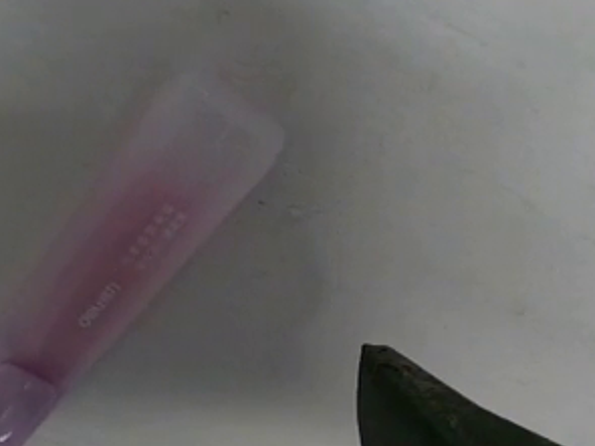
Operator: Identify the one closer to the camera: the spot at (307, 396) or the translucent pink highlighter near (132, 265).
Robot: the translucent pink highlighter near (132, 265)
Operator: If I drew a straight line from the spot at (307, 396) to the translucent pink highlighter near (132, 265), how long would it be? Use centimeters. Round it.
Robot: about 6cm
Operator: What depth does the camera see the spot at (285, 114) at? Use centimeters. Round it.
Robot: about 15cm
